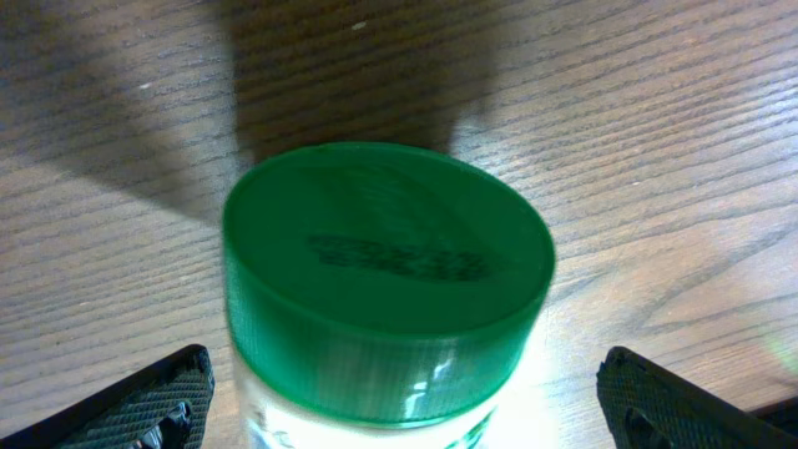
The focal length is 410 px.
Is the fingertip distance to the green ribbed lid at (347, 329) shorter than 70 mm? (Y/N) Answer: Y.
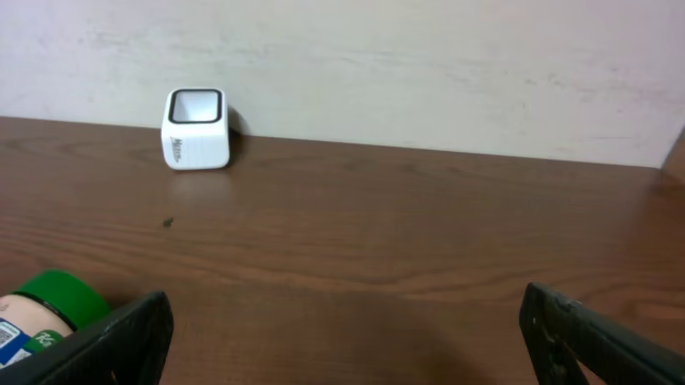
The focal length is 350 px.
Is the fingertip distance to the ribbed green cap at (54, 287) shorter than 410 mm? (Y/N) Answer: Y.
